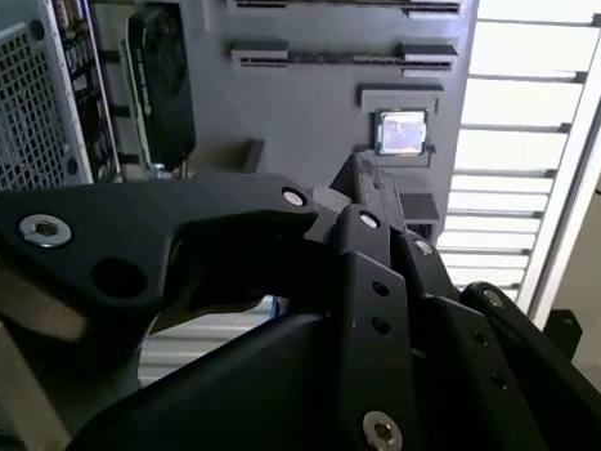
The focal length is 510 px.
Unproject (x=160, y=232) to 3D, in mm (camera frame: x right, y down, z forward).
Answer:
(-22, 1, 81)

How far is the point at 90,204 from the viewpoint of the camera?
0.261 ft

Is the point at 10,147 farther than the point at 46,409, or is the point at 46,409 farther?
the point at 10,147

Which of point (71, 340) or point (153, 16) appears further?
point (153, 16)

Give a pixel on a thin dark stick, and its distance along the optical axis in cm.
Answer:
(341, 57), 33.4 cm

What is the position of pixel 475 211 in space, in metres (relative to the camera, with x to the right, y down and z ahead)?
(0.146, -0.011, 0.414)

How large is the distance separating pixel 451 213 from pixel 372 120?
112 millimetres

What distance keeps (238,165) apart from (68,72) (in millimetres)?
129

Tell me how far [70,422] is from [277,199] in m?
0.06

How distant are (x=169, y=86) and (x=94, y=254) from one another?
25.0 cm

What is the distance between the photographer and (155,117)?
0.29m

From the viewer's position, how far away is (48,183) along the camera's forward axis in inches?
11.72

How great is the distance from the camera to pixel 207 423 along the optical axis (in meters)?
0.06

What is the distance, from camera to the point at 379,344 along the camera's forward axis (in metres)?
0.08

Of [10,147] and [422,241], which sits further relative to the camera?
[10,147]

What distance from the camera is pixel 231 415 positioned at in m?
0.07

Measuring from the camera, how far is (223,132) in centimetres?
37.2

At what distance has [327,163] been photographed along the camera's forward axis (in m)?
0.38
